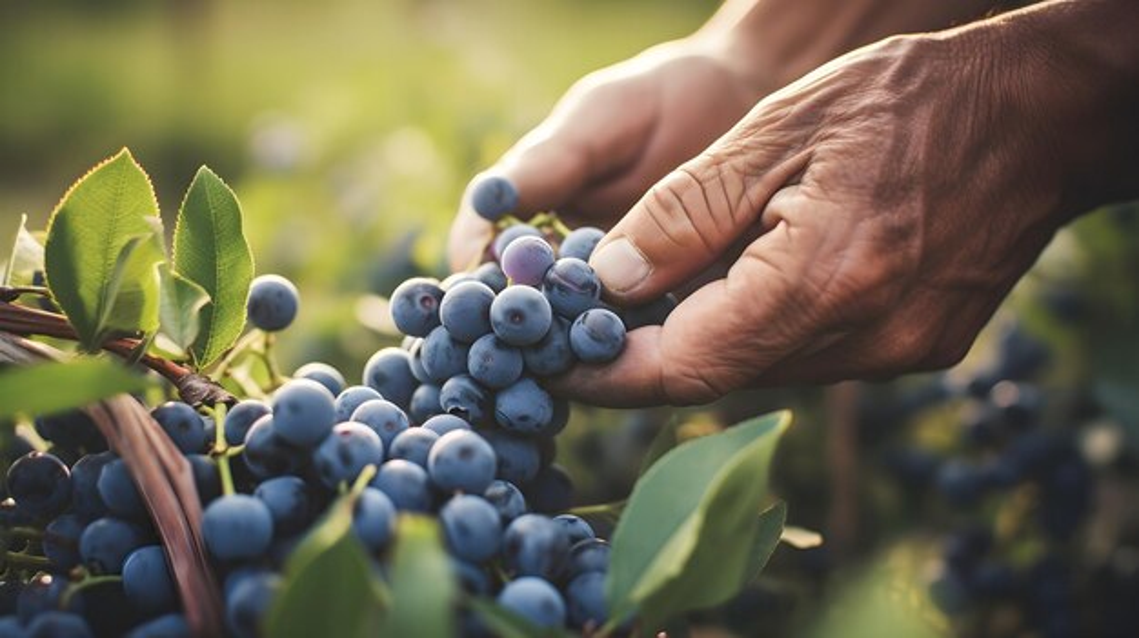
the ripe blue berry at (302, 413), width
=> 18 millimeters
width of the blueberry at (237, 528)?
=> 17 millimeters
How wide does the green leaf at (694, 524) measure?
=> 36 millimeters
